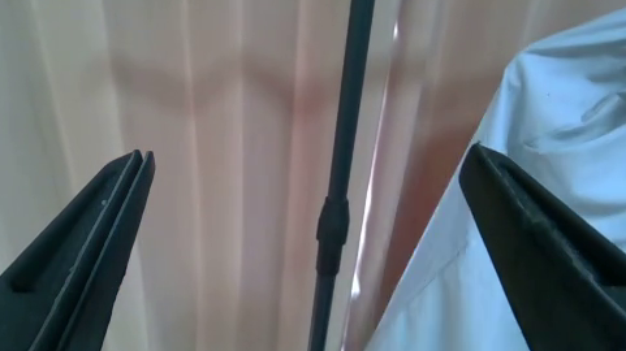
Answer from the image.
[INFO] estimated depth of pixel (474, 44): 59.7 cm
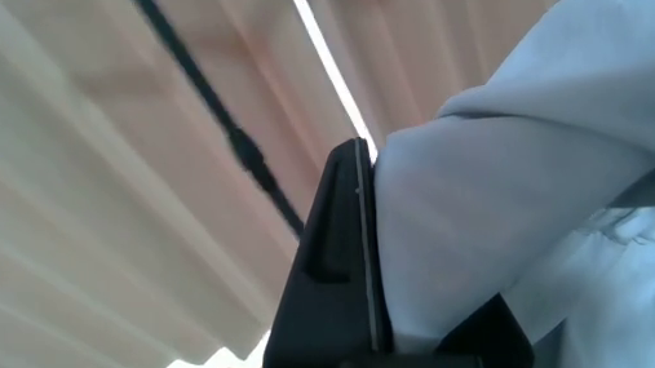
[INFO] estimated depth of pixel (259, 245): 97.1 cm
